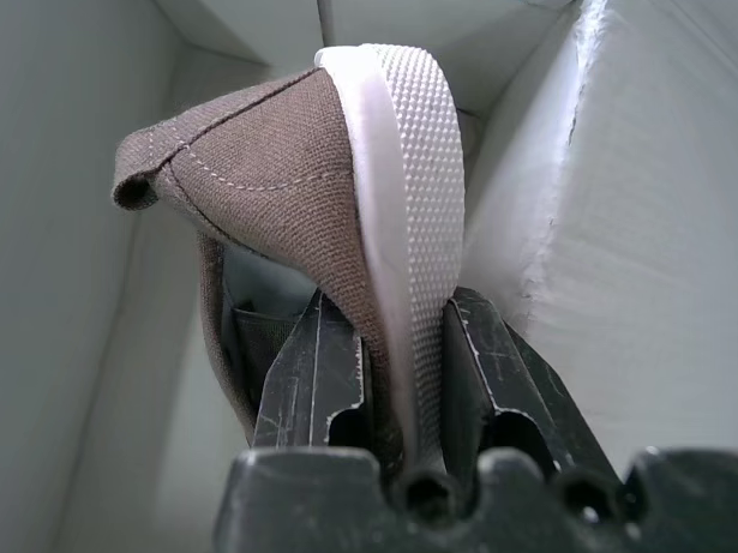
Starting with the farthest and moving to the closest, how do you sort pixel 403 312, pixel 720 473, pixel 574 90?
pixel 574 90
pixel 403 312
pixel 720 473

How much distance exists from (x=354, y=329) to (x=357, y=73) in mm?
44

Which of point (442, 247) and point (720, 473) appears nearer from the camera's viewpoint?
point (720, 473)

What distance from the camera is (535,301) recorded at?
9.7cm

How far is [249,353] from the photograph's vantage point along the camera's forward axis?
111mm

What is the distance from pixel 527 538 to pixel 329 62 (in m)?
0.08

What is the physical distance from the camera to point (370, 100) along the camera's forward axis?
0.08m

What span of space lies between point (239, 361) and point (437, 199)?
0.202 feet

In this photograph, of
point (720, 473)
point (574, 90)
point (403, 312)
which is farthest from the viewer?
point (574, 90)

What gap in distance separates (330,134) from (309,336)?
1.32 inches

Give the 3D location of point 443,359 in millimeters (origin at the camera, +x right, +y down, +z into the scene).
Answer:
(12, 14, 80)

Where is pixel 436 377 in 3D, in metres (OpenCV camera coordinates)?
(0.011, 0.017, 0.081)

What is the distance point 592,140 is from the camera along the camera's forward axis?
10.4cm

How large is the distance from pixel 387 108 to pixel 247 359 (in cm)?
6.6

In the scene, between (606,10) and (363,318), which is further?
(606,10)

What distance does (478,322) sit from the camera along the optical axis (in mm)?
75

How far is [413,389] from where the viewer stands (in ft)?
0.26

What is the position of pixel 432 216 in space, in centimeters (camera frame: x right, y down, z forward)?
(1.1, -1.0, 7.9)

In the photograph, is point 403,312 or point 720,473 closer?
point 720,473

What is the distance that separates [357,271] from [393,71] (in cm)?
3.6

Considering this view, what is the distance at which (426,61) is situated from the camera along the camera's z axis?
3.41 inches

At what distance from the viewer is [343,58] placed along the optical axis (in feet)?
0.28

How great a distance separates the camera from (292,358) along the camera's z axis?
6.8 centimetres
